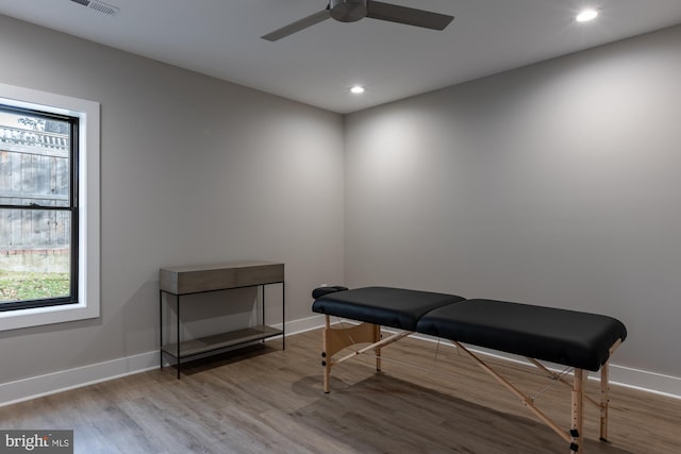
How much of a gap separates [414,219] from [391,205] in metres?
0.34

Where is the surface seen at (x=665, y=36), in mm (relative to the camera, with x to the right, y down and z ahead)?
(2227, -1305, 2648)

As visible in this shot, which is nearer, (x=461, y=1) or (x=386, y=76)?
(x=461, y=1)

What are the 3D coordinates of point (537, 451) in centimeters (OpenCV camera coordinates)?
(102, 116, 200)

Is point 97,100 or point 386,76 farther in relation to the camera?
point 386,76

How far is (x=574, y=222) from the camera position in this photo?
3.03 m

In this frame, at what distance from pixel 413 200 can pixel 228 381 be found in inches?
95.9

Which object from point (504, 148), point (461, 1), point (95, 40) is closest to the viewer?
point (461, 1)

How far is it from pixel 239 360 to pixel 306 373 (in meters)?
0.67

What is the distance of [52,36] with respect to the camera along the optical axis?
8.73ft

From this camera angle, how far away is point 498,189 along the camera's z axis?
3.44m

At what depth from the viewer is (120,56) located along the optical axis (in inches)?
117

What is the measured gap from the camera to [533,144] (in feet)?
10.6

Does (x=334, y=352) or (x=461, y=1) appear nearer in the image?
(x=461, y=1)

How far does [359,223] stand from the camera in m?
4.56

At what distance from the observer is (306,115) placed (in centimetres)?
434

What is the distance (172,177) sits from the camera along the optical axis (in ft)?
10.8

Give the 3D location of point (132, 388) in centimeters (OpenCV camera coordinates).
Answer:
(-148, 115, 276)

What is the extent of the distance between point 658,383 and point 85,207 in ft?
13.9

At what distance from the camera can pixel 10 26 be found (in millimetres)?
2490

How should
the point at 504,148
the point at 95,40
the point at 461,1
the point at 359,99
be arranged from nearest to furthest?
the point at 461,1, the point at 95,40, the point at 504,148, the point at 359,99

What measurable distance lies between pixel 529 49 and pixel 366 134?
1.93 m

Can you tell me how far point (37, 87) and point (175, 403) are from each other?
7.56 feet
